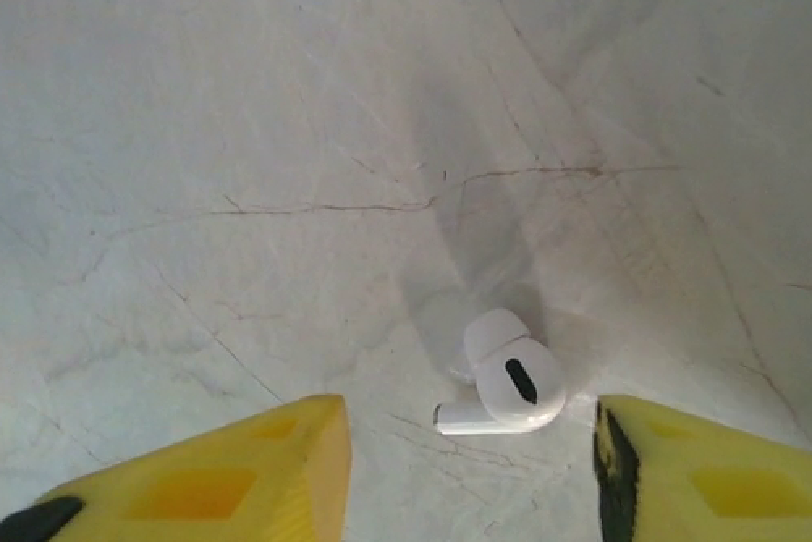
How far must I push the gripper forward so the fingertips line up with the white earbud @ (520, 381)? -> Around 0.8 inches
